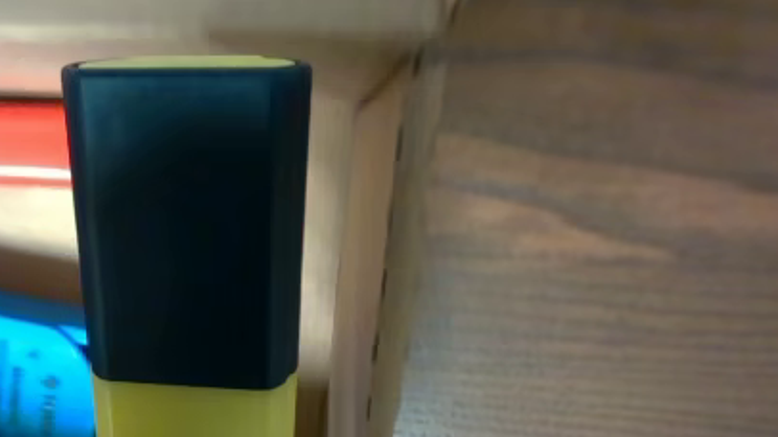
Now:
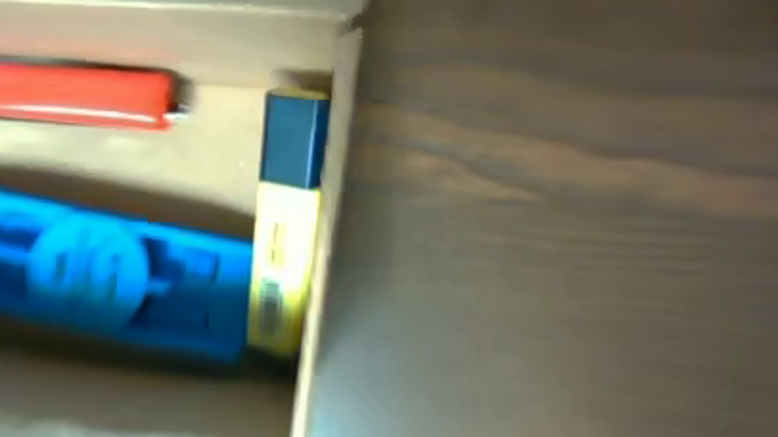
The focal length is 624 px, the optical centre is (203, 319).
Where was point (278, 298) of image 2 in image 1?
hidden
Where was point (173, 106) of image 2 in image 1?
hidden
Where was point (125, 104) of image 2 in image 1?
[49, 155]
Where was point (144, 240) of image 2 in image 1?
hidden
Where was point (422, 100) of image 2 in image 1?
[491, 121]
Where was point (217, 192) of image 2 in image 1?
hidden
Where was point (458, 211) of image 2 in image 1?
[544, 280]
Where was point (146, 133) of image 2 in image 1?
hidden
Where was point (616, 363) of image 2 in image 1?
out of view
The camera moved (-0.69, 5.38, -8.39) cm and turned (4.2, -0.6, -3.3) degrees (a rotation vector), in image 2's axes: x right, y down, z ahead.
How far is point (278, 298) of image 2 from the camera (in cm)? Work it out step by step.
In image 1: hidden, so can't triangulate
Depth by eye ≈ 25.9 cm
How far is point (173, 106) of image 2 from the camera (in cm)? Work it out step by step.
In image 1: hidden, so can't triangulate
Depth by eye ≈ 27.1 cm
